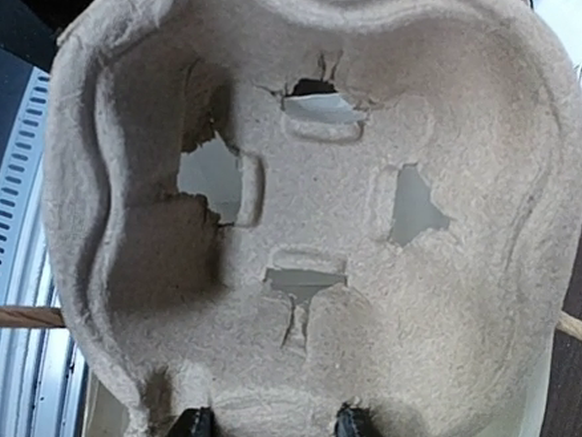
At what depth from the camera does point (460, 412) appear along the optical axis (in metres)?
0.083

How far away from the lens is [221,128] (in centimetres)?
10.4

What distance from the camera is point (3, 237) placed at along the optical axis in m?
0.352

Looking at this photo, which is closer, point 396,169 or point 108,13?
point 108,13

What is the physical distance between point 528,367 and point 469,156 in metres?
0.045

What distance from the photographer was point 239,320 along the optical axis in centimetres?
10.6

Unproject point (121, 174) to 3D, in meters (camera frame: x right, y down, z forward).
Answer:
(-0.032, -0.008, 0.082)

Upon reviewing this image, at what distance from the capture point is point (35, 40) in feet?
0.366

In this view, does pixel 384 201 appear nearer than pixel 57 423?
Yes

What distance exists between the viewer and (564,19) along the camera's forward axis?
42.8 cm

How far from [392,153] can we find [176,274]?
0.059 m

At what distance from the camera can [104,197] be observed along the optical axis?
3.16 inches

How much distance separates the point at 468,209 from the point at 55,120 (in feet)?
0.272

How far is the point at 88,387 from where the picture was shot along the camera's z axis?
1.163ft

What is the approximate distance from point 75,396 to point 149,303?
12.97 inches

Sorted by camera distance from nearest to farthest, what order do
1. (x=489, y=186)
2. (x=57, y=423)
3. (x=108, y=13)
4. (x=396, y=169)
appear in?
(x=108, y=13), (x=489, y=186), (x=396, y=169), (x=57, y=423)

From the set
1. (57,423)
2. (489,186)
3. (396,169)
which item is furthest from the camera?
(57,423)

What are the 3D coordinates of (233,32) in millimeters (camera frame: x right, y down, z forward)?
(-11, -36, 81)

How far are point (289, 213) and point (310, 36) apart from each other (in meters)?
0.047

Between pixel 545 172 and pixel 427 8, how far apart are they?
0.114 ft

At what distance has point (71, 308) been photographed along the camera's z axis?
3.26 inches

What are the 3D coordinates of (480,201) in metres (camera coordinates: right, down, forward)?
(0.039, -0.003, 0.088)

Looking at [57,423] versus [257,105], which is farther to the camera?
[57,423]
